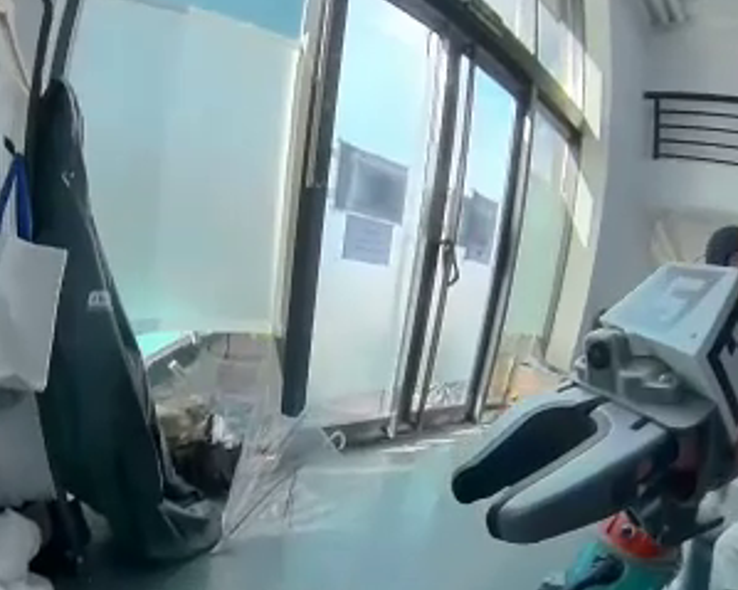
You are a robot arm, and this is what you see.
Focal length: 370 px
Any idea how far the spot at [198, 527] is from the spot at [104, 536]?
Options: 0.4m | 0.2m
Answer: 0.4m
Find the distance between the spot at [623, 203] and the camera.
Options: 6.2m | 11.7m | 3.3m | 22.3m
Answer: 3.3m
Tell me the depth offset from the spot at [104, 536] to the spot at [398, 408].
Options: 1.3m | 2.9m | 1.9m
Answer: 1.3m
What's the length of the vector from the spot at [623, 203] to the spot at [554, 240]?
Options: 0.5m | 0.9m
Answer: 0.9m
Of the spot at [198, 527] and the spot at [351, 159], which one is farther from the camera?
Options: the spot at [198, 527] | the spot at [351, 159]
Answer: the spot at [351, 159]
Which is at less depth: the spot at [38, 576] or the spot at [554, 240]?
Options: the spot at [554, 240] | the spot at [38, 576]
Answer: the spot at [38, 576]
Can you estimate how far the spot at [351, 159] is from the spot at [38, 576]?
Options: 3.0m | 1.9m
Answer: 1.9m
